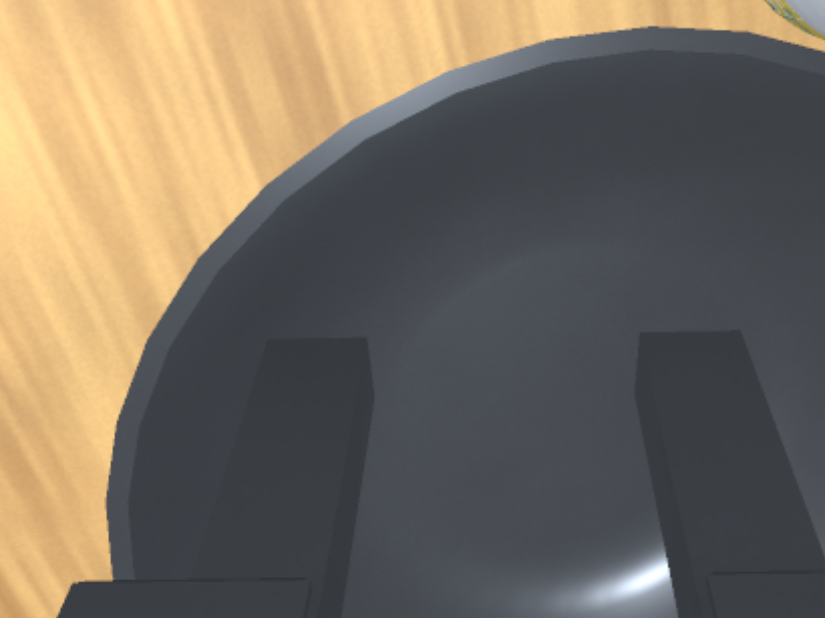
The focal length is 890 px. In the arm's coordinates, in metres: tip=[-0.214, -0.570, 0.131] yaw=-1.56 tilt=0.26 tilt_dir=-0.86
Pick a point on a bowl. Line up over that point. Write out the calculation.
Bowl: pixel (538, 317)
Where the gripper would land: (462, 257)
Offset right in the picture: about 0.014 m
Offset up in the picture: about -0.013 m
Picture right, in the arm's axes = (cos(yaw), sin(yaw)) = (cos(-1.56), sin(-1.56)) = (0.011, -1.000)
Picture up, in the arm's axes = (-sin(yaw), cos(yaw)) = (1.000, 0.011)
Move = offset right * picture right + offset up * picture up = 0.014 * (0.011, -1.000) + (-0.013) * (1.000, 0.011) = (-0.013, -0.014) m
New position = tip + move = (-0.214, -0.570) + (-0.013, -0.014) = (-0.227, -0.584) m
Distance to move = sqrt((-0.013)^2 + (-0.014)^2) = 0.019 m
Lined up before moving (within 0.02 m)? 0.019 < 0.02, so yes
